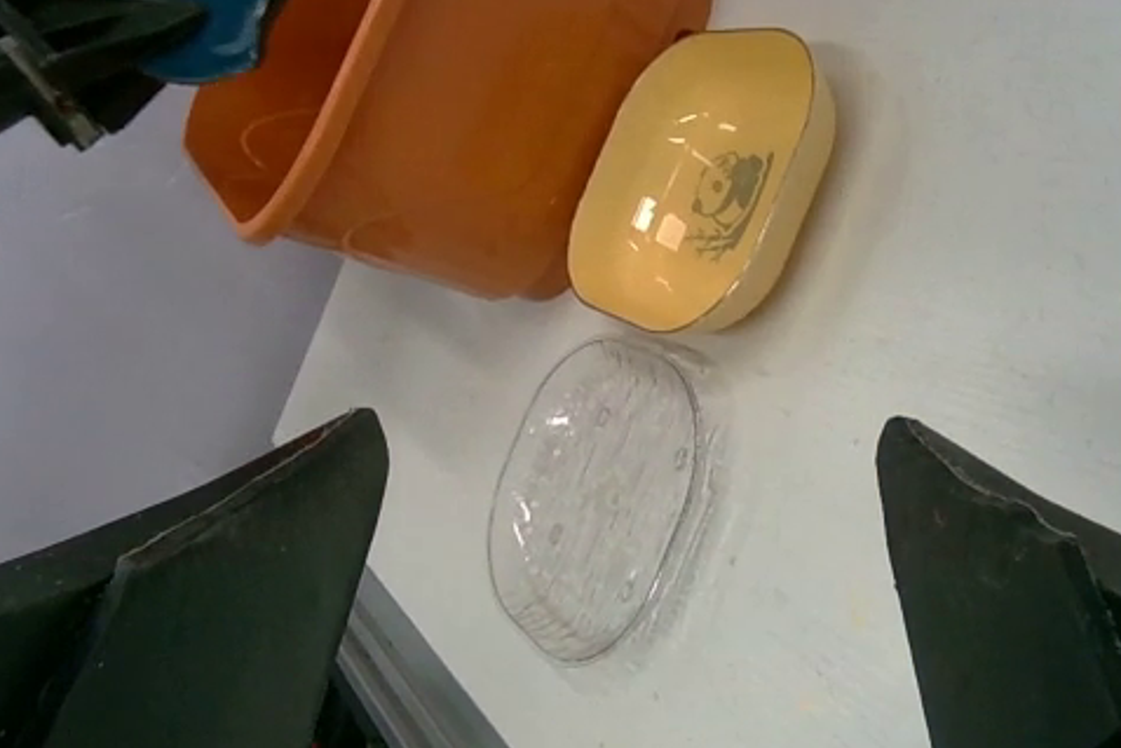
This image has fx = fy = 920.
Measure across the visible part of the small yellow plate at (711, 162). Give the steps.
True size: about 14.4 cm
Opposite edges: (641, 328), (769, 28)
Size in the image = sqrt((769 - 641)^2 + (328 - 28)^2) = 326 px
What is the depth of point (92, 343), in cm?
75.8
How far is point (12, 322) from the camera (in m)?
0.723
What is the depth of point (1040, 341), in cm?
29.9
